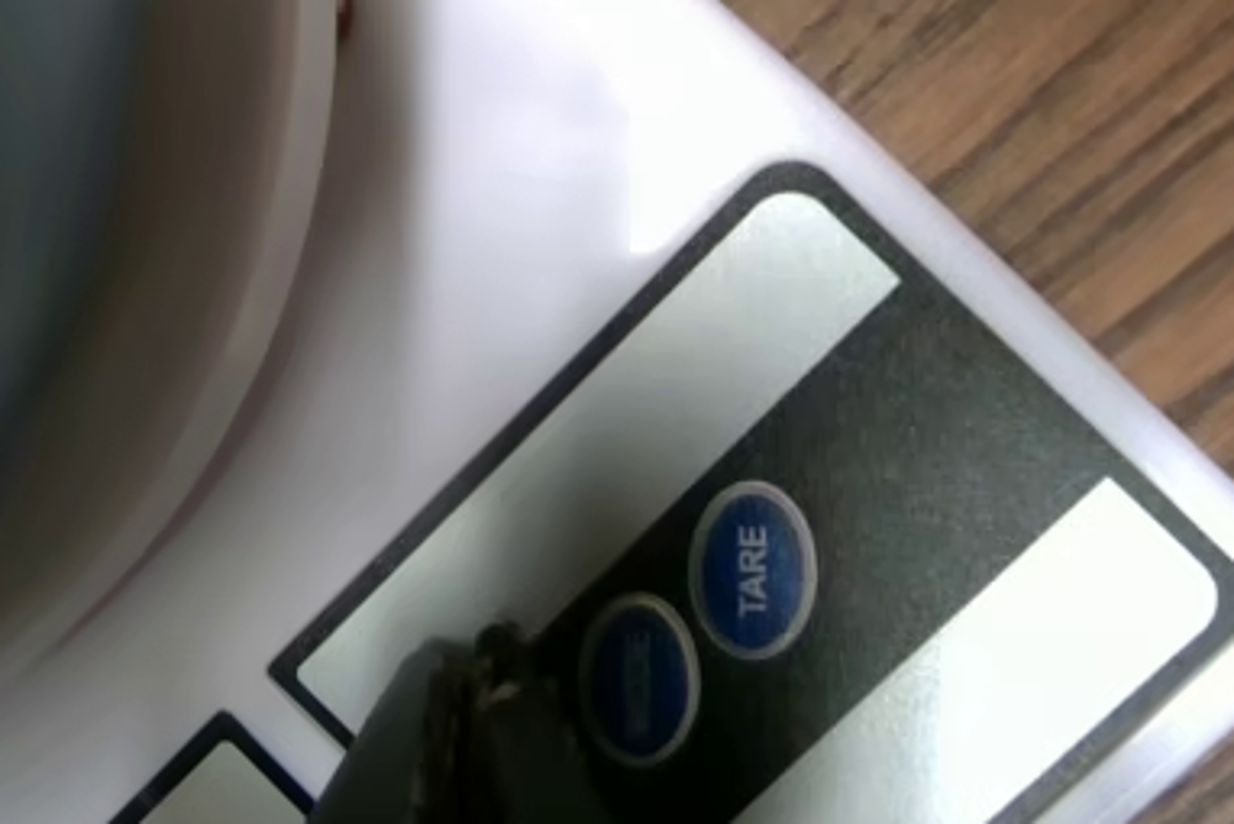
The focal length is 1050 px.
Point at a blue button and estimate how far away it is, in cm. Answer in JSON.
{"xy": [637, 680], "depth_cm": 9.4}
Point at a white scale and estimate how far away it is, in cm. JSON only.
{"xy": [508, 176], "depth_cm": 9.5}
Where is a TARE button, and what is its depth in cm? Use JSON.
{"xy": [754, 573], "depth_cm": 9.2}
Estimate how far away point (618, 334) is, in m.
0.093
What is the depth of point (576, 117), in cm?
9.5
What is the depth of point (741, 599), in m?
0.093
